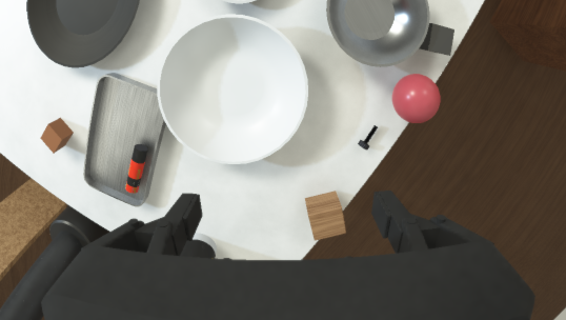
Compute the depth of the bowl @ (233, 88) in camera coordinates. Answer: roughly 33.1 centimeters
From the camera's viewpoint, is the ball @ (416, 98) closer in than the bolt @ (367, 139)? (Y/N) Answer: Y
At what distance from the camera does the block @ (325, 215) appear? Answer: roughly 36.0 centimeters
